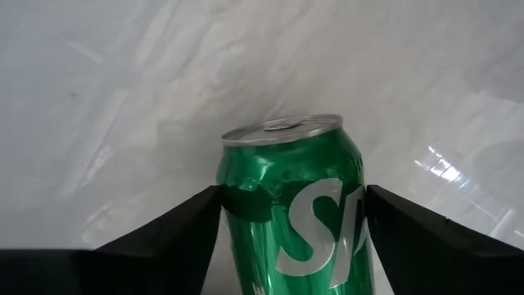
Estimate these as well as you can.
the green can seen at (295, 204) distance from fingertips: 0.9 inches.
